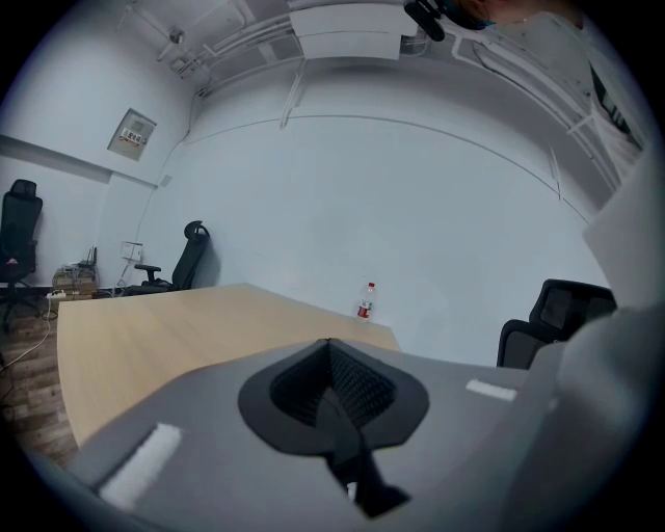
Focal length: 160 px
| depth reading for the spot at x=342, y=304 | 91.9 cm |
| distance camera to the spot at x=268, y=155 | 106.1 cm |
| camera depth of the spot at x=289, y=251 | 99.6 cm |
